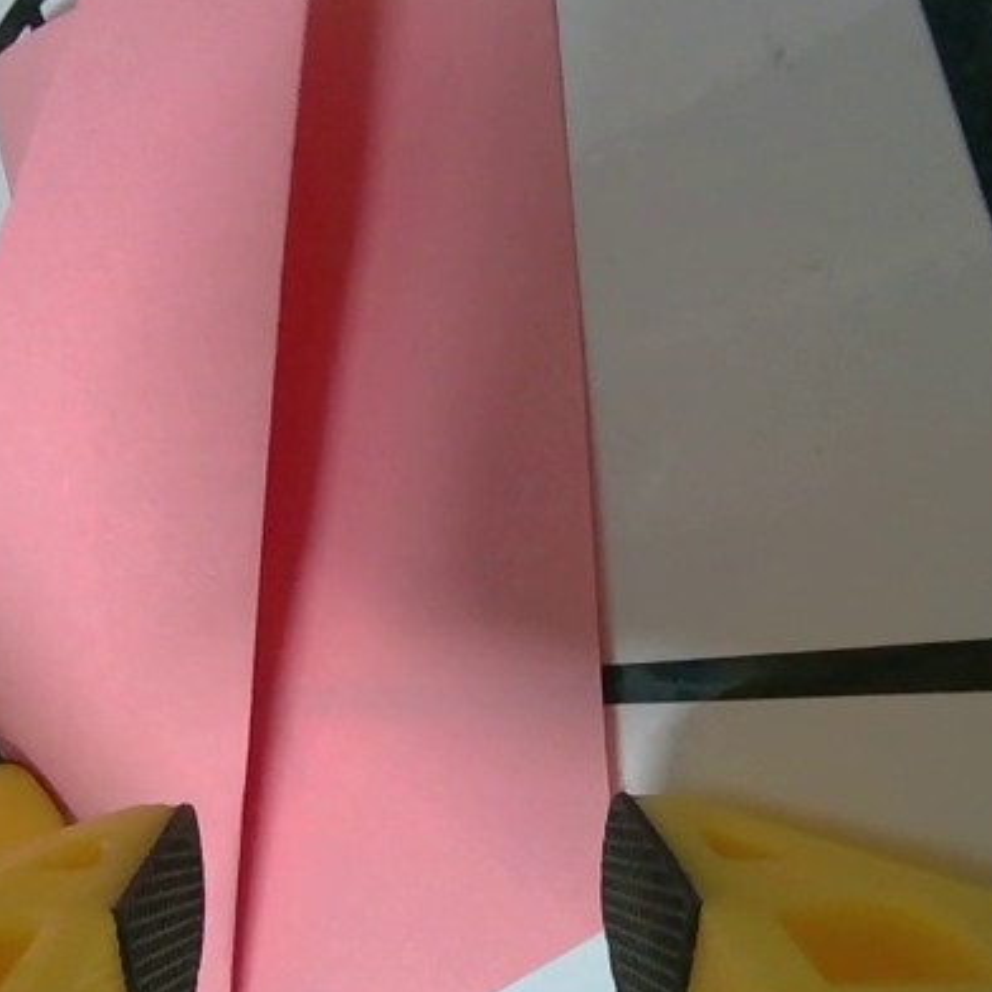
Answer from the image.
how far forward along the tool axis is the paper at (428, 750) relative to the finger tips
0.9 in
